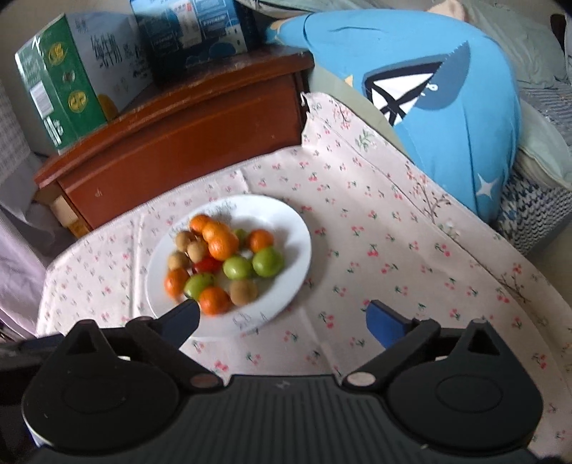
### Compare the depth of the white plate at pixel (241, 211) and the small red tomato at pixel (209, 265); which is closer to the camera?
the small red tomato

### Let's figure out how wide the green fruit at pixel (269, 260) is.
31 millimeters

### Give me the direct distance from the white plate at pixel (241, 211) to the small red tomato at pixel (209, 265).
94 millimeters

